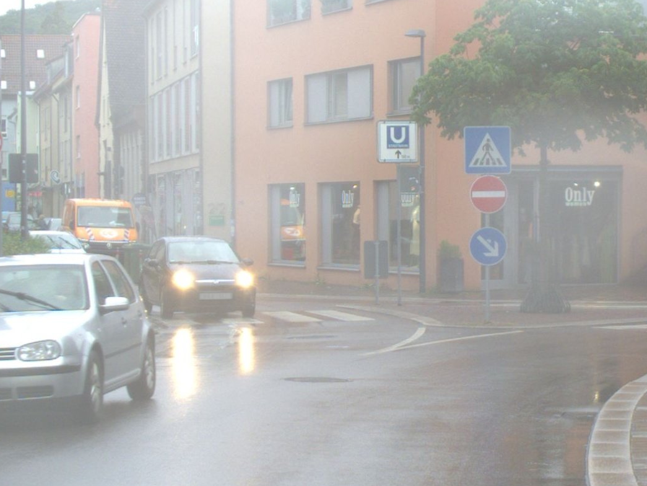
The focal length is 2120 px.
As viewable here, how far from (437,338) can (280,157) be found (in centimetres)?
3016

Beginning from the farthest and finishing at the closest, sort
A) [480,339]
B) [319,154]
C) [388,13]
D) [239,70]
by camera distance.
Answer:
[239,70]
[319,154]
[388,13]
[480,339]

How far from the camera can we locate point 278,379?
22712 millimetres

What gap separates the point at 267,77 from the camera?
202 feet

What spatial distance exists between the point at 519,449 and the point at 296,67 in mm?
27267

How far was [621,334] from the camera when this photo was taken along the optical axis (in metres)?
32.9

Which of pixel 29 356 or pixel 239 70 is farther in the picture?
pixel 239 70

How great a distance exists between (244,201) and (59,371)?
49715 mm

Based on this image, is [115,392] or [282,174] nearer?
[115,392]

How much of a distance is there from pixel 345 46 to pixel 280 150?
19.2 ft

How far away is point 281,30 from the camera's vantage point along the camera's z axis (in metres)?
60.3

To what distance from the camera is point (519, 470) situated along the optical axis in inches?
1310

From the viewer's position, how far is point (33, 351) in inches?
682

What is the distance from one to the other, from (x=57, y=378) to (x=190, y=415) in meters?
1.33

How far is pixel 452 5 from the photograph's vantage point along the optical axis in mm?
49231

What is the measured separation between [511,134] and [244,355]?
23.8ft

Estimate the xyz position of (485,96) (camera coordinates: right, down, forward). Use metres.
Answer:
(2.93, -2.63, 38.29)

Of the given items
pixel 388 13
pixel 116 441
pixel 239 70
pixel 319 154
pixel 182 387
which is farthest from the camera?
pixel 239 70

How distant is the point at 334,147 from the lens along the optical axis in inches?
2218

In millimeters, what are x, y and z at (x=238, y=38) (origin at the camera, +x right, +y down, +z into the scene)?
(-2658, -6388, 66779)

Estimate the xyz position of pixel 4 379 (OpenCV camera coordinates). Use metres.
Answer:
(-2.59, 1.10, 17.21)

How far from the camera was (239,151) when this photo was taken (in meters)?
66.8

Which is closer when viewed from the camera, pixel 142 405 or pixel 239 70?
pixel 142 405
